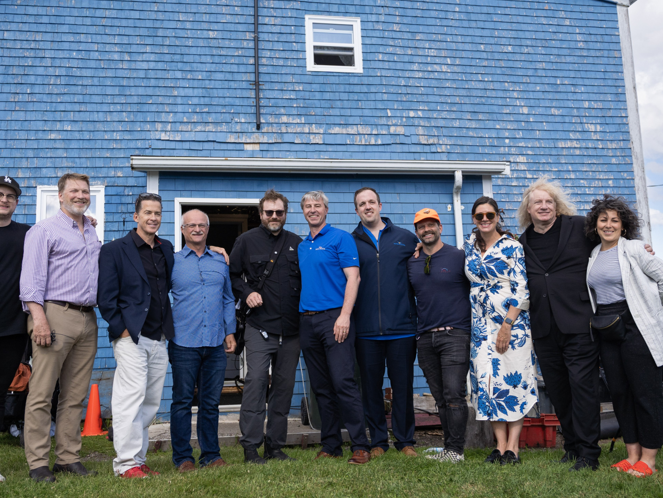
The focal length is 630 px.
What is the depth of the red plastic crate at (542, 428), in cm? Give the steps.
Opposite edges: (521, 430), (556, 430)
Physical span ≈ 30.0 cm
Span in pixels = 556 − 521 = 35 px
Distance from the camera = focal length × physical span / span in pixels = 630 × 30.0 / 35 = 540.0 cm
